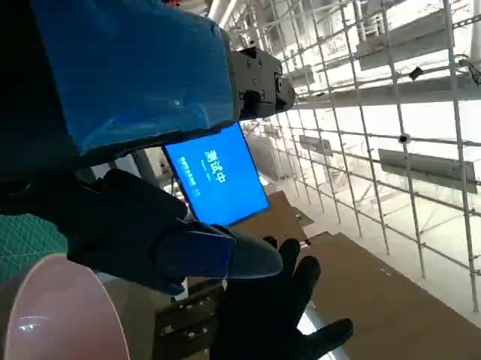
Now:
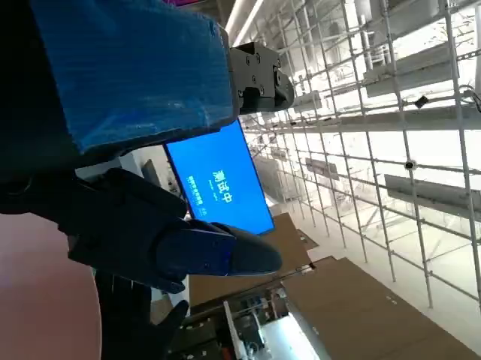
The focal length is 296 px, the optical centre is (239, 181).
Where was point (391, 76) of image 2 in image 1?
[385, 47]
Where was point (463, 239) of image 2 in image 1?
[455, 211]
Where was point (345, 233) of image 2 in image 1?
[339, 209]
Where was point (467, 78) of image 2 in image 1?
[462, 47]
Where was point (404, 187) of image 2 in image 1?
[398, 161]
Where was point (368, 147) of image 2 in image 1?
[362, 122]
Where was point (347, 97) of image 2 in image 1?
[340, 71]
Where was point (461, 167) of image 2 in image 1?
[454, 139]
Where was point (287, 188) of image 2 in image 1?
[281, 166]
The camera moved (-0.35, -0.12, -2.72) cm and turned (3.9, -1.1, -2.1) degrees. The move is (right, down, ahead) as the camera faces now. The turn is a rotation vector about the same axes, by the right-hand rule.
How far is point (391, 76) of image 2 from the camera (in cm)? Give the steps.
Same point in image 1: (385, 47)
Lens distortion: small
Without the rotation = (385, 47) rotated by (-3.9, 1.1, 2.1) degrees = (392, 75)
Disparity in x = 392 - 391 = 1 px, too small to triangulate
Estimated depth ≈ 312.9 cm
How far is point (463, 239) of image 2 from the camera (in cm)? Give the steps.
Same point in image 1: (455, 211)
Lens distortion: small
Without the rotation = (455, 211) rotated by (-3.9, 1.1, 2.1) degrees = (464, 240)
Disparity in x = 464 - 463 = 1 px, too small to triangulate
Estimated depth ≈ 309.9 cm
